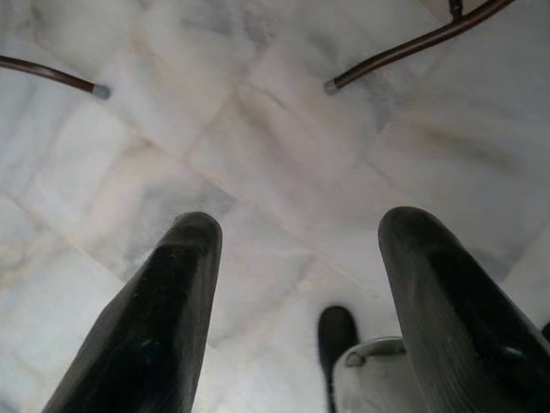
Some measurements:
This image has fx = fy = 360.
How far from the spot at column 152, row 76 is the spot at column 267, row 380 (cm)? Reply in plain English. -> Straight-line distance, the spot at column 267, row 380 to the spot at column 152, row 76: 61.5 cm.
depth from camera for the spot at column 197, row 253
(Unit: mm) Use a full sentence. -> In this image, the depth of the spot at column 197, row 253 is roughly 74 mm.
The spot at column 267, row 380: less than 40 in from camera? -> yes
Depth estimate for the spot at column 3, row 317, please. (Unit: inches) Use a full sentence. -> The distance from the camera to the spot at column 3, row 317 is 27.1 in.
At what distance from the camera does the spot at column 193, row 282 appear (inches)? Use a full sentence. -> The spot at column 193, row 282 appears at a camera distance of 2.6 in.
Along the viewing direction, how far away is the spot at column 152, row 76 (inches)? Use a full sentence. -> The depth of the spot at column 152, row 76 is 28.6 in.
